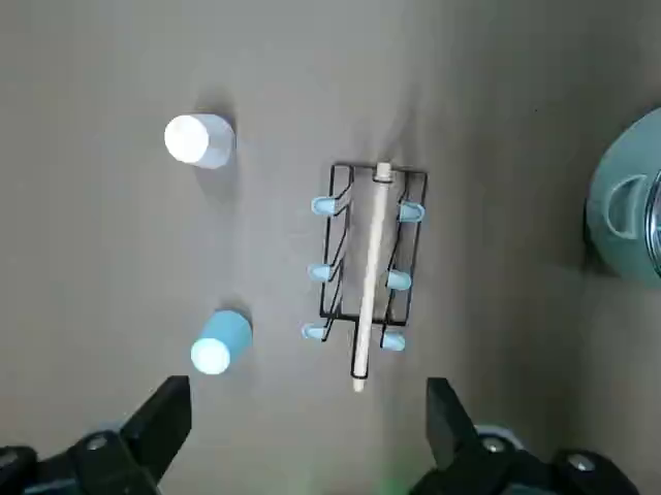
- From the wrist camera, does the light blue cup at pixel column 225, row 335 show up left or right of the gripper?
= left
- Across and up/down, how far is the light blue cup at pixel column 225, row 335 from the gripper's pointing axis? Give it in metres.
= left by 0.146, down by 0.114
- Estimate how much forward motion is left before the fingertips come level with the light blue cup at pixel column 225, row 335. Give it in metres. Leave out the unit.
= 0.384
